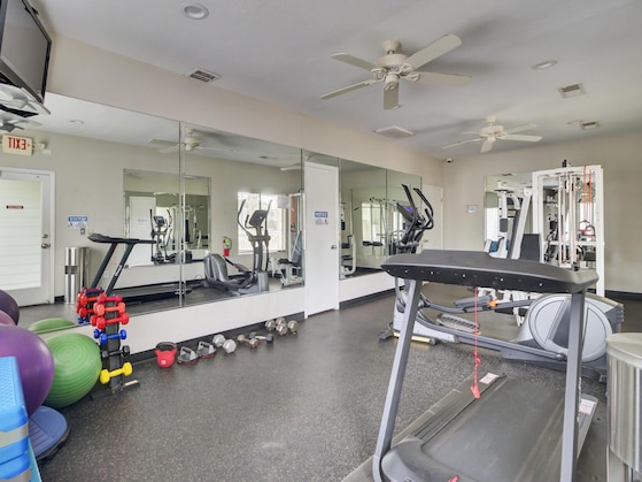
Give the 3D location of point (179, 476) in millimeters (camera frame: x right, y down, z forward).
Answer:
(-757, 1257, 1826)

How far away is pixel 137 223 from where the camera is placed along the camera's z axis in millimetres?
3924

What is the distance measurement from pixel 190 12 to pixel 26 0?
3.59ft

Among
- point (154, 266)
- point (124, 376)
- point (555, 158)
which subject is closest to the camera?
point (124, 376)

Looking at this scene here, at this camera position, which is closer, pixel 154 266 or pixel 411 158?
pixel 154 266

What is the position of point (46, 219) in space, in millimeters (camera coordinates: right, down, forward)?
(-2671, -212, 3269)

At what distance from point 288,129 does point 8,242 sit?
3.46 m

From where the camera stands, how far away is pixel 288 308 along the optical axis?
4.95m

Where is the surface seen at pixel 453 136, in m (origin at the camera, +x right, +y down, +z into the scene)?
(2.47, -1.96, 6.65)

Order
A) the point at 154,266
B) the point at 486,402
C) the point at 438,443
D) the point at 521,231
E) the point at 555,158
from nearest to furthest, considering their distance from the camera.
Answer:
1. the point at 438,443
2. the point at 486,402
3. the point at 154,266
4. the point at 521,231
5. the point at 555,158

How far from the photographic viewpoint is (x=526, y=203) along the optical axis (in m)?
5.24

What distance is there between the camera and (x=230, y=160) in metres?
4.85

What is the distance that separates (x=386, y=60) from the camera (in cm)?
319

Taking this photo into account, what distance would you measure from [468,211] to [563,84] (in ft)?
15.1

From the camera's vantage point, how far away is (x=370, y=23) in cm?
294

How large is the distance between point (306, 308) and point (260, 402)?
2.58 metres

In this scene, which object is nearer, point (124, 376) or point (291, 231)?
point (124, 376)

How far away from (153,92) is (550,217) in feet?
22.7

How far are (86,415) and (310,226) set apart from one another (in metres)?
3.59

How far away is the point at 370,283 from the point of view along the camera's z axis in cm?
662

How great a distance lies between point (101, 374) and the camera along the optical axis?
2.70m

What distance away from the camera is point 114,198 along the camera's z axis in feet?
12.3

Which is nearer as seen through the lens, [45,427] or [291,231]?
[45,427]
